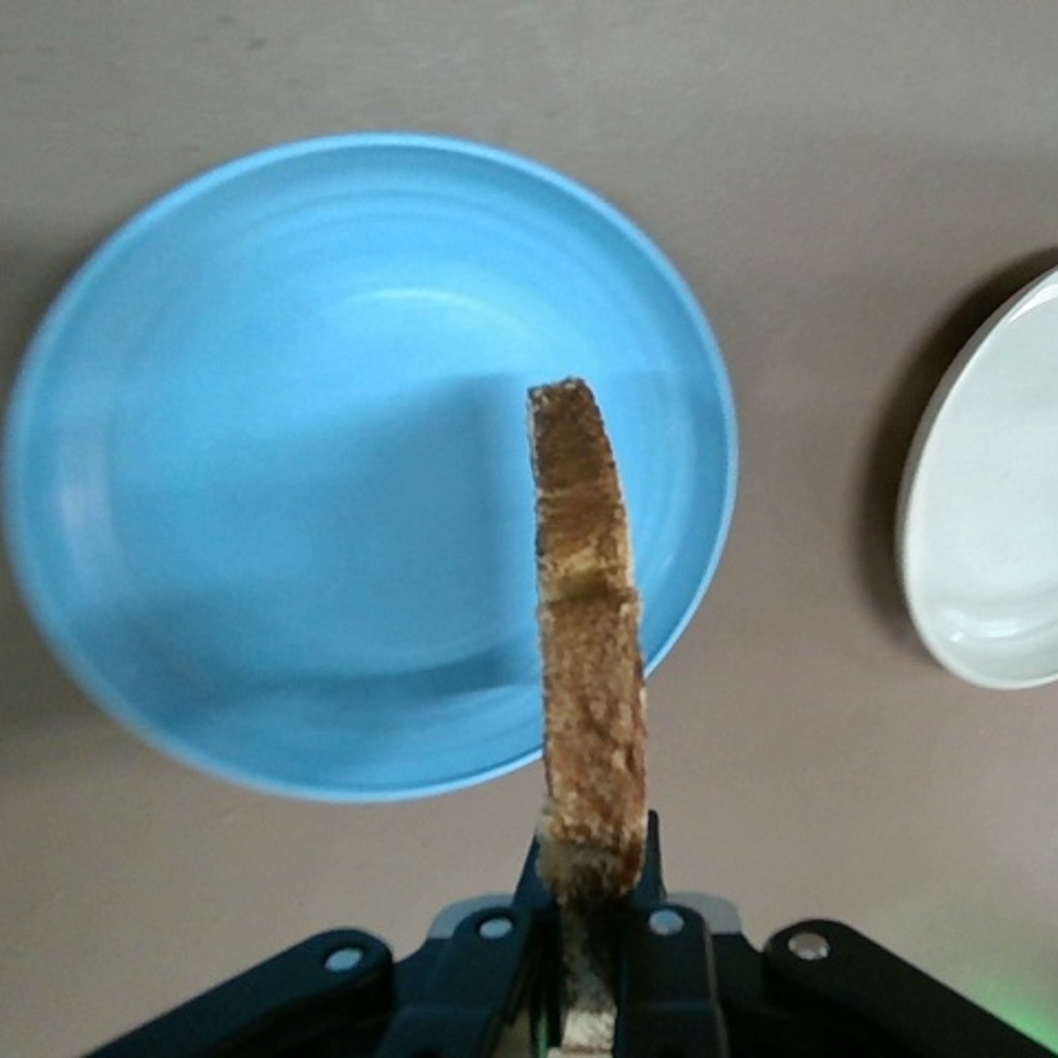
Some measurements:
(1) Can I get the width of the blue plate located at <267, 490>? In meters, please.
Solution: I'd estimate 0.202 meters.
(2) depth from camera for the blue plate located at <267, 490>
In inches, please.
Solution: Roughly 9.5 inches.
